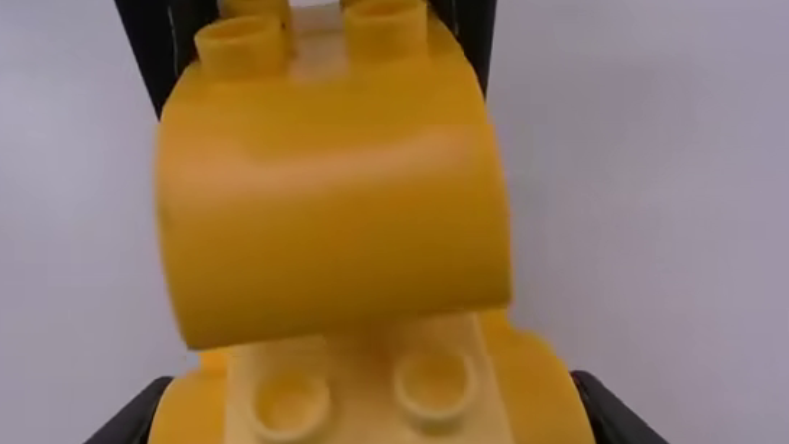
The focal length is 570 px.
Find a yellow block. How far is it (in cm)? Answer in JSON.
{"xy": [331, 194], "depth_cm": 5.4}
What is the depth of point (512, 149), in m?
0.148
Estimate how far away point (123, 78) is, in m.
0.187
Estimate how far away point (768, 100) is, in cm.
15.1
